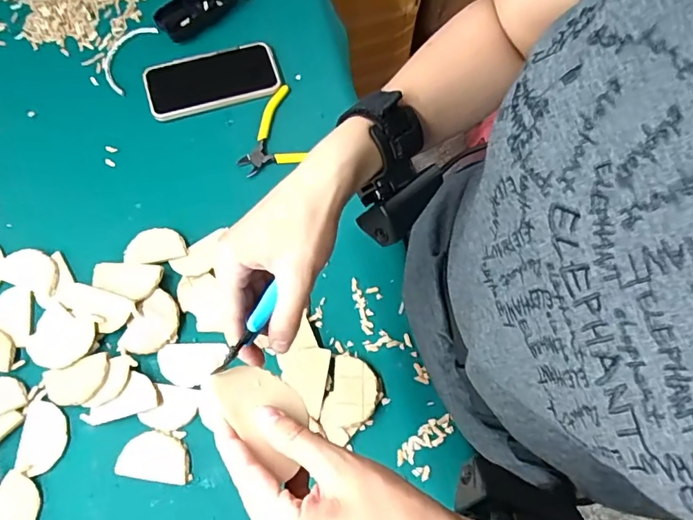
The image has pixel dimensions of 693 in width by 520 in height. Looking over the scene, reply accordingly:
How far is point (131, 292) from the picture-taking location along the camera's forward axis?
0.496 metres

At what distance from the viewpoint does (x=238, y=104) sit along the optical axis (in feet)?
1.971

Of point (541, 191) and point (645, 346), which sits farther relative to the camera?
point (541, 191)

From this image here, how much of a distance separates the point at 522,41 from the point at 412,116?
8.6cm

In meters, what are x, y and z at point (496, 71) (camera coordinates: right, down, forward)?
(0.101, -0.127, 0.337)

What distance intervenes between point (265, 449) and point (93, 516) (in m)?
0.300

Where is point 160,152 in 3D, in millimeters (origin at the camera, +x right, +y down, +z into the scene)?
(-227, -130, 580)

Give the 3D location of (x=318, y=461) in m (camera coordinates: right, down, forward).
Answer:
(-0.015, 0.102, 0.247)

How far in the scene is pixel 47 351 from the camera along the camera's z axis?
481 millimetres

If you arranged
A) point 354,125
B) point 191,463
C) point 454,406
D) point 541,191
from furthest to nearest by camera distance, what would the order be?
point 191,463
point 454,406
point 354,125
point 541,191

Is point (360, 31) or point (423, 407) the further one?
point (360, 31)

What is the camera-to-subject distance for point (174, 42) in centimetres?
60.8

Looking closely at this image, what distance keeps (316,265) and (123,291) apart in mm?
298

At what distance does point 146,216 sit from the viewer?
0.548 meters

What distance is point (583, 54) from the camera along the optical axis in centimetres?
19.3

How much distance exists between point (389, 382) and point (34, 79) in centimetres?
57.0

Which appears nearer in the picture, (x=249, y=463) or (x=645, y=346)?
(x=645, y=346)

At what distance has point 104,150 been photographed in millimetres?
573

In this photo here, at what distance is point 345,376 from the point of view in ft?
1.598

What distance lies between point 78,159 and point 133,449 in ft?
1.134

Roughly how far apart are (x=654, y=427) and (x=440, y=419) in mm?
318

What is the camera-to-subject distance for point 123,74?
60.2 centimetres

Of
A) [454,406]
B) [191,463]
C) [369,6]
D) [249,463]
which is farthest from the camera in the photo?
[369,6]
